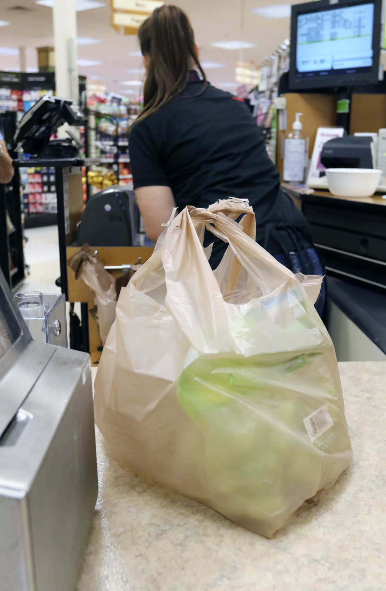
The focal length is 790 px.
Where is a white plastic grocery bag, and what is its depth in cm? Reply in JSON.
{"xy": [224, 376], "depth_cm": 106.1}
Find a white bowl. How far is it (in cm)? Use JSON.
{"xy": [353, 181], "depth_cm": 193.4}
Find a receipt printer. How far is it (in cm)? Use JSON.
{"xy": [348, 152], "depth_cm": 213.3}
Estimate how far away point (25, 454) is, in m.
0.967
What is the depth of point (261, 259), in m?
1.121
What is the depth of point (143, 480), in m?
1.133
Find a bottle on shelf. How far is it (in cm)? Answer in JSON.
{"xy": [295, 153], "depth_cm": 239.5}
